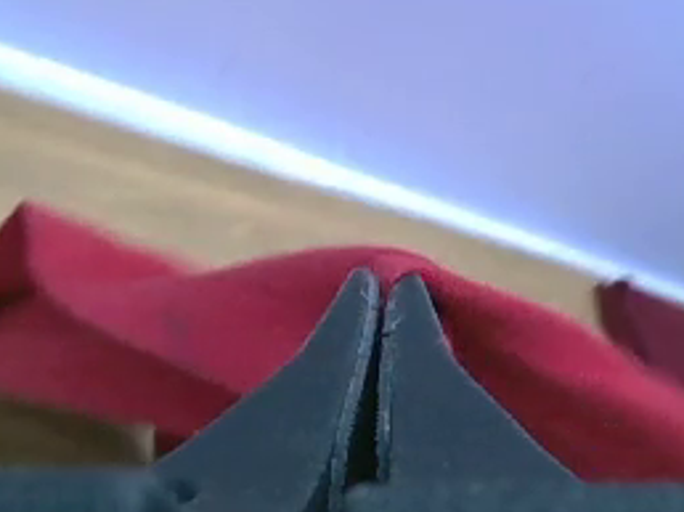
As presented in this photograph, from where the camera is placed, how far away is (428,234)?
861 millimetres

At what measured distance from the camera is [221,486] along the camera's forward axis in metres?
0.079

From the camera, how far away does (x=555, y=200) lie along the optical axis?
0.888 m

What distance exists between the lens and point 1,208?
672 mm

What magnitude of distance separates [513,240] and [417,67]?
0.222 metres

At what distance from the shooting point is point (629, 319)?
0.886m

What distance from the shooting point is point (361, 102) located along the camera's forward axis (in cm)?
78.4

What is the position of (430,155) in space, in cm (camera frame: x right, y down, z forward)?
(7.2, -8.2, 83.6)

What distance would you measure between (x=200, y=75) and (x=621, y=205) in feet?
1.266

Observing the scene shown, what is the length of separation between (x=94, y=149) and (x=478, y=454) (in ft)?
2.230

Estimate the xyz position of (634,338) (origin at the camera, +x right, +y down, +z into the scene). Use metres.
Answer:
(0.250, 0.070, 0.878)

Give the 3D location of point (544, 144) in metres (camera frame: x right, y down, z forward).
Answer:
(0.165, -0.090, 0.828)

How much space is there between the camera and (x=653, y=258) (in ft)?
3.168

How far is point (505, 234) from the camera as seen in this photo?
91.0 centimetres

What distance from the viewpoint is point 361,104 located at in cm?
78.7
